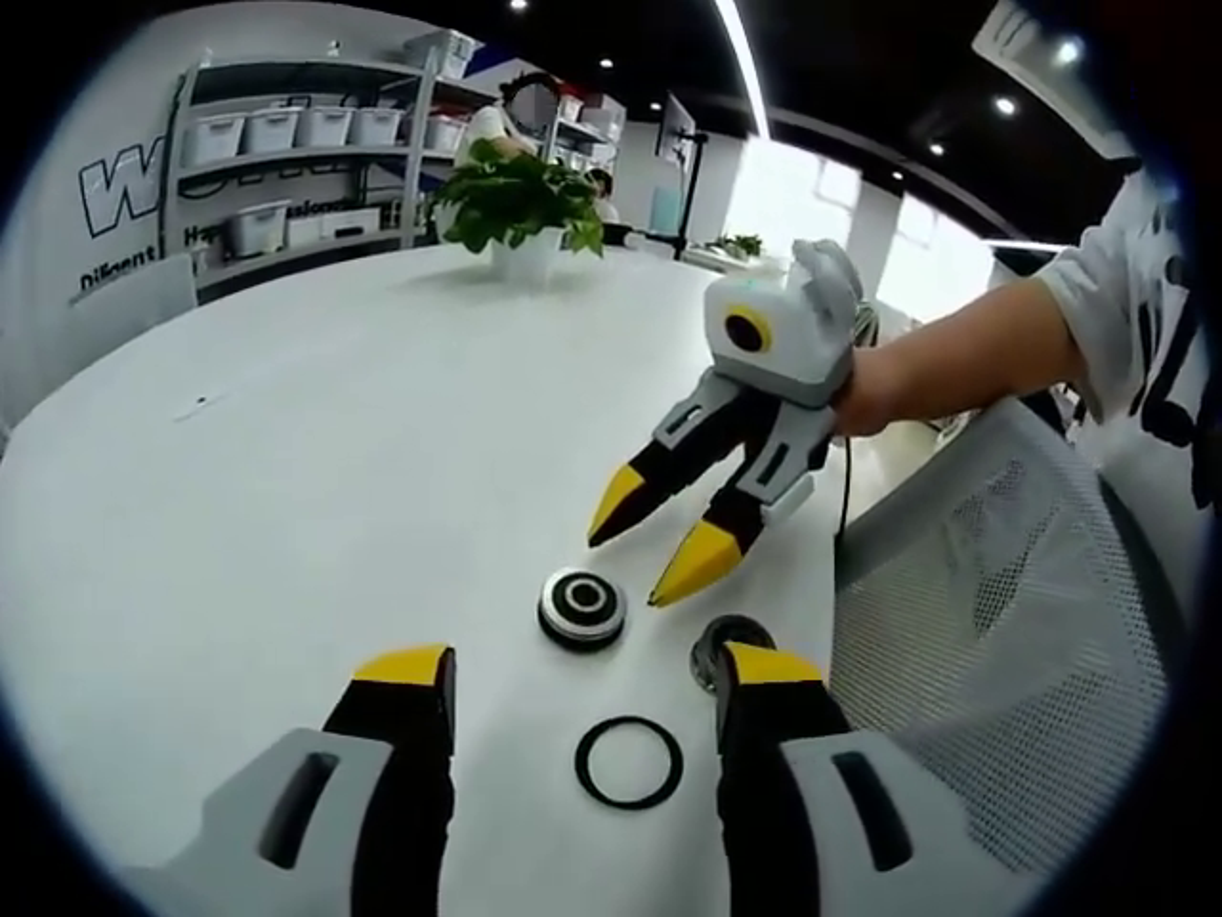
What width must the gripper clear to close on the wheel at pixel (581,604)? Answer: 1.6 inches
